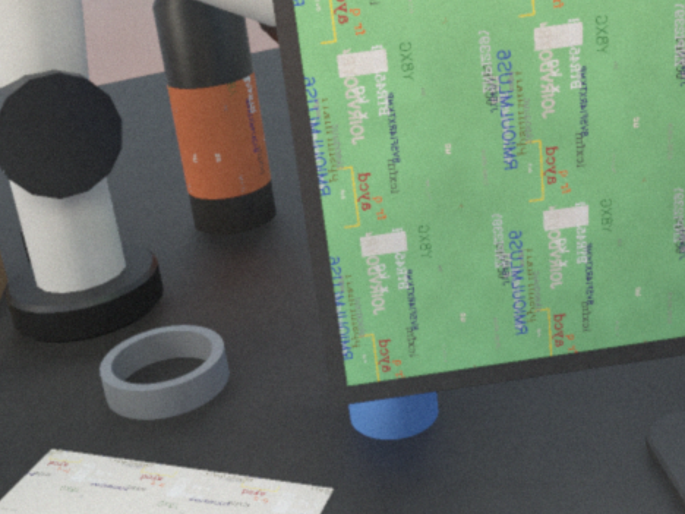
Measured from the camera, the farther of the point at <485, 261> and the bottle at pixel <215, 113> is the bottle at pixel <215, 113>.
In this image, the depth of the point at <669, 284> is roughly 18.5 in.
Depth-wise, of the point at <495, 390> and the point at <523, 322>, the nearer is the point at <523, 322>.
The estimated depth of the point at <205, 466> from the camera is 25.1 in.
Measured from the camera, the closer of the point at <450, 358> and the point at <179, 481> is the point at <450, 358>.
